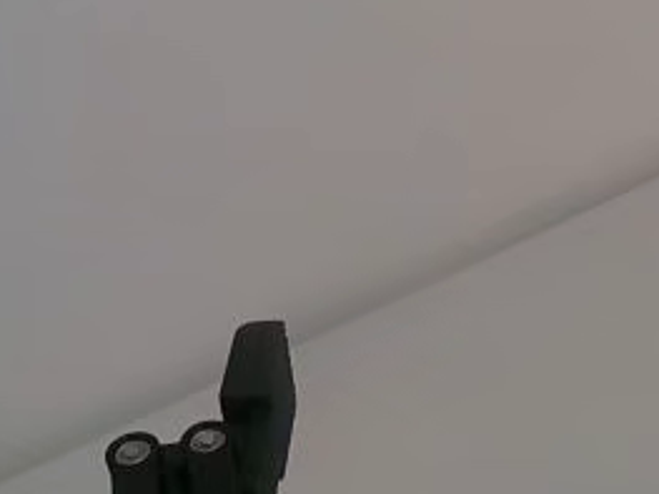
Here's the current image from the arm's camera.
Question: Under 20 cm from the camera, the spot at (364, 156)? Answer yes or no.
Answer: no

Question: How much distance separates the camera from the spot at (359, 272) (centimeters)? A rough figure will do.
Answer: It's 41 cm away.

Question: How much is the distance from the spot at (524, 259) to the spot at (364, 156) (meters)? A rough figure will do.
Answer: Best guess: 0.08 m.

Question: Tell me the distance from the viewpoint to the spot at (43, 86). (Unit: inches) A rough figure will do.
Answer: The spot at (43, 86) sits about 13 in away.

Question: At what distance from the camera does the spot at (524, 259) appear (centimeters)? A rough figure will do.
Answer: The camera is 41 cm from the spot at (524, 259).

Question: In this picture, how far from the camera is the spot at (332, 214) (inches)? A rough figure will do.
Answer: Roughly 15 in.

